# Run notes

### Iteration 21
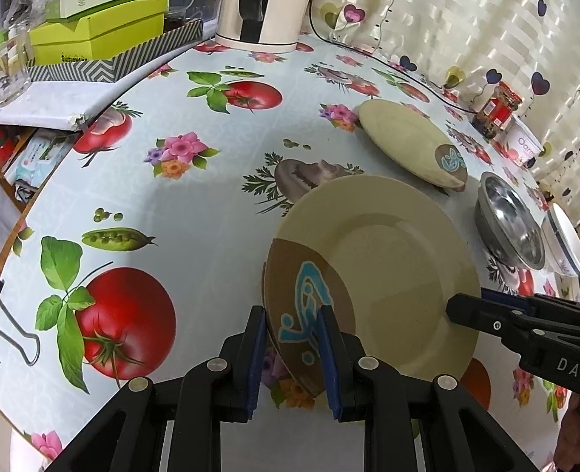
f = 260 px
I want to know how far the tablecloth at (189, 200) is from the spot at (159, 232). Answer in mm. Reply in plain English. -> roughly 32 millimeters
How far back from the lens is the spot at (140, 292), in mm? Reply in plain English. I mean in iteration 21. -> Roughly 133 millimeters from the viewpoint.

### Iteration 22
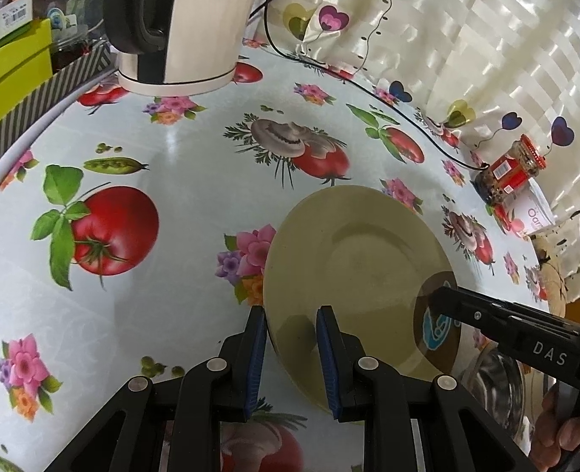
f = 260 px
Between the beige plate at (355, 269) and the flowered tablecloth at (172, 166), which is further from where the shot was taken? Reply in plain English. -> I think the flowered tablecloth.

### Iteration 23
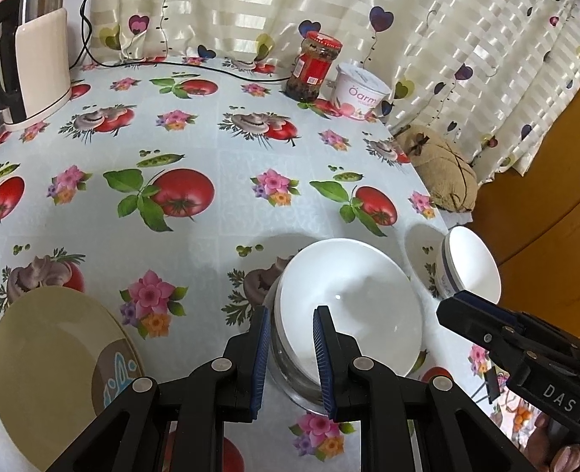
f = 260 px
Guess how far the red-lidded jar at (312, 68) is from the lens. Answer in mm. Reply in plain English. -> The camera is 391 millimeters from the red-lidded jar at (312, 68).

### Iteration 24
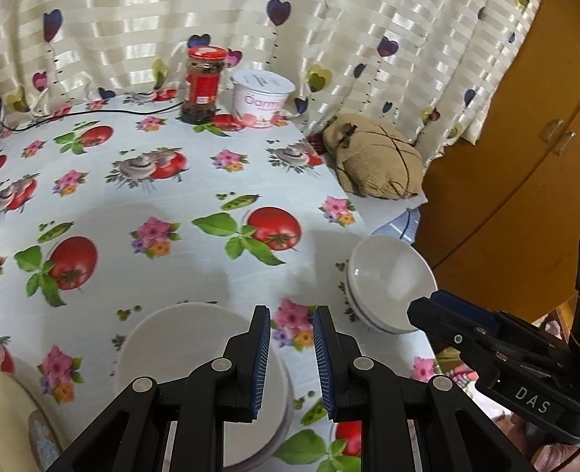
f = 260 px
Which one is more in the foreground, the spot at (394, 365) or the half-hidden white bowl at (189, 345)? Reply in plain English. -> That would be the half-hidden white bowl at (189, 345).
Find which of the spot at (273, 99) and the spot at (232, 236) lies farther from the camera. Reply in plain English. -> It would be the spot at (273, 99).
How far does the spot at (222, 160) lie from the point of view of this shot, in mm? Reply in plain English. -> About 373 millimeters.
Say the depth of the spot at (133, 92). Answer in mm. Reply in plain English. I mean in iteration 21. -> Somewhere near 220 millimeters.

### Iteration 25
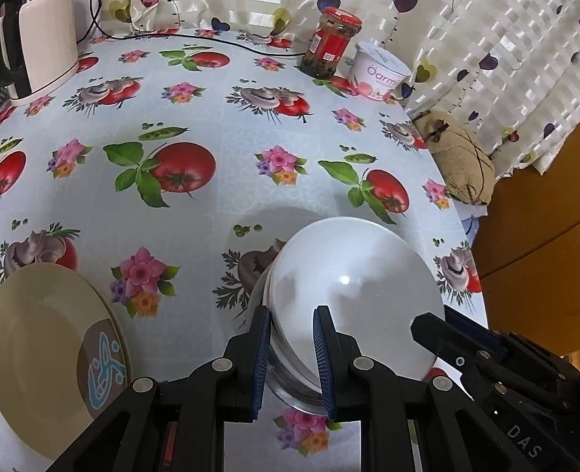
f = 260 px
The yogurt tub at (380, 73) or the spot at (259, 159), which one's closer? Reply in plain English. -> The spot at (259, 159), I think.
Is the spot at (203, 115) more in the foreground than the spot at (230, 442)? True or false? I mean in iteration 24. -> false
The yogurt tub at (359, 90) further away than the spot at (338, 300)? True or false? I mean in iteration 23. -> true
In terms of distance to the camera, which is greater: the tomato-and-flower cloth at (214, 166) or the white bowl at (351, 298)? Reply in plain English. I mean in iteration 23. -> That's the tomato-and-flower cloth.
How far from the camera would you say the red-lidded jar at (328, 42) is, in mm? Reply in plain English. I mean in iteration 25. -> 343 millimeters.
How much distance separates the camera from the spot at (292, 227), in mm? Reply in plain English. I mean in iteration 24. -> 331 millimeters, roughly.
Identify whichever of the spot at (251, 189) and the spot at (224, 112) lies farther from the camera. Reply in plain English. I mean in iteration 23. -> The farther one is the spot at (224, 112).
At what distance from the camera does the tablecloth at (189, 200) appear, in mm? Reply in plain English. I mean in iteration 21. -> 172 millimeters or so.
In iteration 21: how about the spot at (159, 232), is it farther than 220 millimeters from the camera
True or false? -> false
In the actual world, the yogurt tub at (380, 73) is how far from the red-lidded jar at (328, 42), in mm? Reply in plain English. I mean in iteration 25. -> About 106 millimeters apart.
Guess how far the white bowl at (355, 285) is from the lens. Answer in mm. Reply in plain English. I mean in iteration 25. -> That's 172 millimeters.
